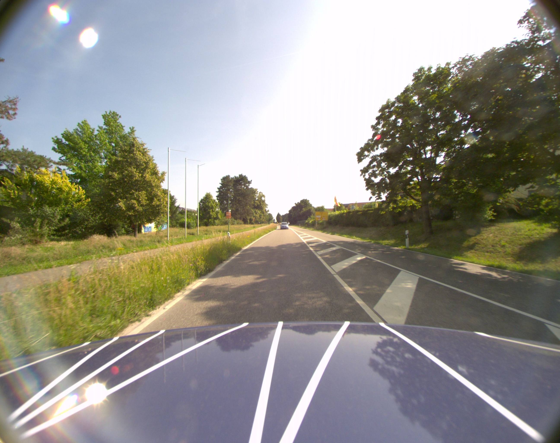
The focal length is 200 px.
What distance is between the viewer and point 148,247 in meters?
12.8

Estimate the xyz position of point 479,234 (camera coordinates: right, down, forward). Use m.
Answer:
(10.83, 0.60, 10.74)

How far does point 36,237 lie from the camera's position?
10.8 m

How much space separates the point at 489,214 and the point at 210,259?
1521cm

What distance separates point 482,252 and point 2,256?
1898 centimetres

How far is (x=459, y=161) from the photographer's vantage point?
784 centimetres

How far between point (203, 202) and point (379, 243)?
1446 inches

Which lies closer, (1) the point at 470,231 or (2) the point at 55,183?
(1) the point at 470,231

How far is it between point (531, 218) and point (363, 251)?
11804 mm

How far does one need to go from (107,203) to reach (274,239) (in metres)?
13.7

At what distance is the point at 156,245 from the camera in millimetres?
13861

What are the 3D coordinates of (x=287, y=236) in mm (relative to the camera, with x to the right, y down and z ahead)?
(747, 1489, 22552)

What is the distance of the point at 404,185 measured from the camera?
12.7m

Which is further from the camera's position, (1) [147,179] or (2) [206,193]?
(2) [206,193]

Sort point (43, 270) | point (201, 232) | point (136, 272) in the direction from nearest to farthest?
point (136, 272), point (43, 270), point (201, 232)

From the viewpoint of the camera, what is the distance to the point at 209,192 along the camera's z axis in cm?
4264

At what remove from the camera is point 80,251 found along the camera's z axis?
944 cm

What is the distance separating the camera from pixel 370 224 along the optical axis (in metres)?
22.5

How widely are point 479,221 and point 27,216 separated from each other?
3076 centimetres

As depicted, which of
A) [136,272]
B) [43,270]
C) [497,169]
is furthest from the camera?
[497,169]

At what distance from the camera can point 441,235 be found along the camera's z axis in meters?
12.5

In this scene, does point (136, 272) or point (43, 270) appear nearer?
point (136, 272)

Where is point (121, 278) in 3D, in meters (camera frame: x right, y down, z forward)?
(-3.17, 1.09, 3.90)
